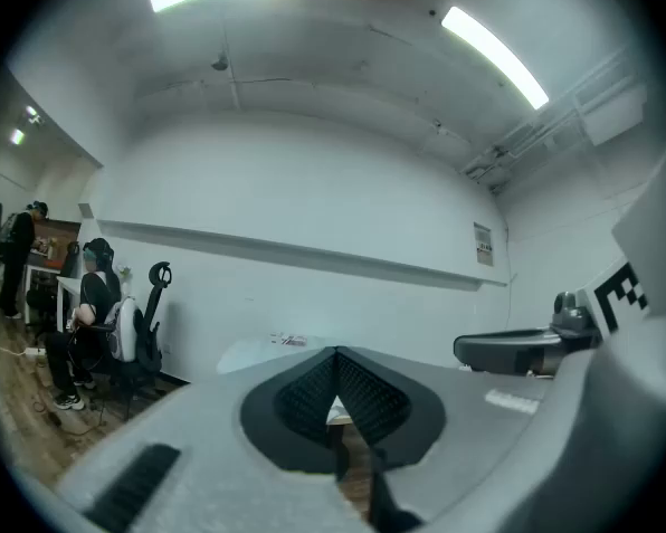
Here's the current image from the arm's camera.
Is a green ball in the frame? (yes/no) No.
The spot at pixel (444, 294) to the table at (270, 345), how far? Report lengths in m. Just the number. 1.85
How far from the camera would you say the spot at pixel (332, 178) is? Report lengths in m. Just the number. 1.52
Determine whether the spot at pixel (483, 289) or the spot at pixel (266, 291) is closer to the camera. spot at pixel (266, 291)
